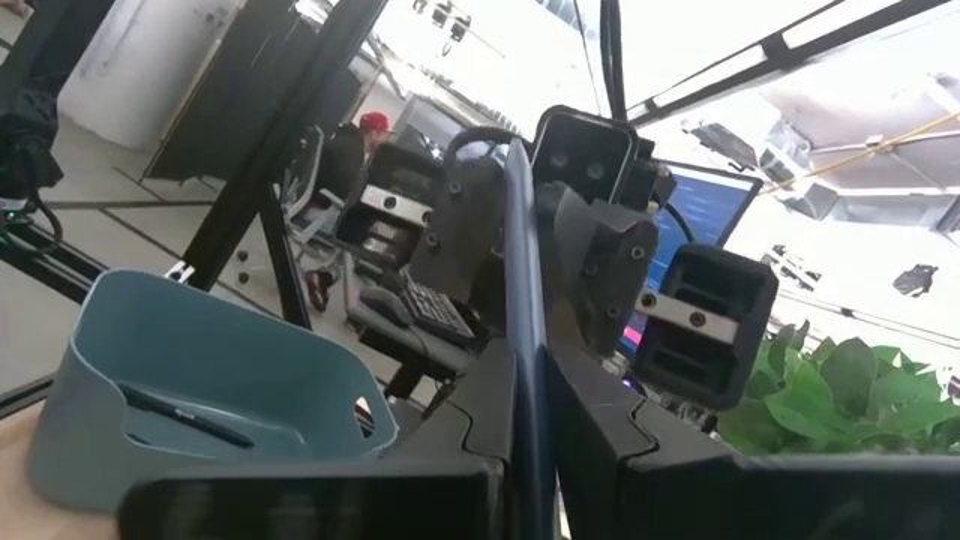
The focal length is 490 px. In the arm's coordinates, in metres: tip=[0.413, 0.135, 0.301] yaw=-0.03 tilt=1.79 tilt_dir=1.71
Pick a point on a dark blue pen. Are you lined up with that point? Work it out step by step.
Dark blue pen: at (518, 300)
Going straight down, the gripper lands at: (528, 355)
Error right in the picture ≈ -0.008 m
Error up in the picture ≈ 0.005 m
Picture right, in the arm's axes = (cos(yaw), sin(yaw)) = (cos(-0.03), sin(-0.03)) = (1.000, -0.030)
Picture up, in the arm's axes = (-sin(yaw), cos(yaw)) = (0.030, 1.000)
Move = error right × picture right + error up × picture up = -0.008 × (1.000, -0.030) + 0.005 × (0.030, 1.000) = (-0.008, 0.005) m
Target = tip + move = (0.413, 0.135) + (-0.008, 0.005) = (0.405, 0.140) m
Distance to move = √((-0.008)² + 0.005²) = 0.009 m
Lined up (within 0.02 m)? 0.009 < 0.02, so yes
